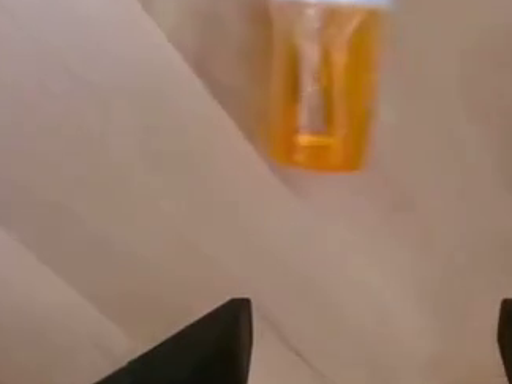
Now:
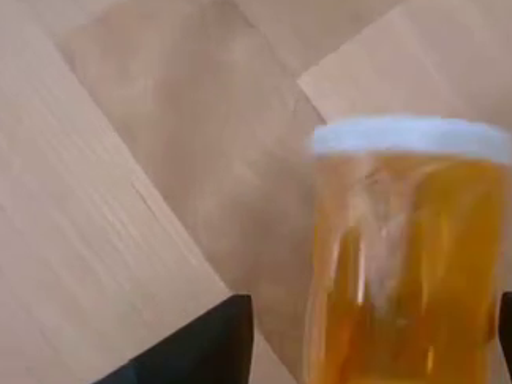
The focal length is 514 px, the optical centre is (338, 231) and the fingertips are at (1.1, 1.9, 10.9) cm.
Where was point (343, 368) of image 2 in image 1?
[293, 127]
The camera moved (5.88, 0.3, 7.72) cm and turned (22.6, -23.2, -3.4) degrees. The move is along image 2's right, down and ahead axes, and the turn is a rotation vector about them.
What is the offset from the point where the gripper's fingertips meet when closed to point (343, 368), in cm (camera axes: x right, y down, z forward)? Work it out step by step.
Same point in image 1: (293, 127)
Lens distortion: small
Without the rotation = (293, 127) rotated by (-22.6, 23.2, 3.4) degrees = (510, 339)
Shift in x = 510 - 343 = 167 px
Pixels from centre = 510 - 338 = 172 px
Depth = (focal length * move right - pixels from centre * move ahead) / shift = (514 * 5.88 - 172 * 7.72) / 167 = (3022.32 - 1327.84) / 167 = 1694.48 / 167 = 10.1 cm
Right of the camera = (x - centre x) * depth / focal length = (343 - 338) * 10.1 / 514 = 0.1 cm
Down from the camera = (y - centre y) * depth / focal length = (368 - 231) * 10.1 / 514 = 2.7 cm
From the fingertips = (right, down, depth) - fingertips = (0.1, 2.7, 10.1) - (1.1, 1.9, 10.9) = (-1.0, 0.8, -0.8) cm
Would closing now pinch that exact spot? yes
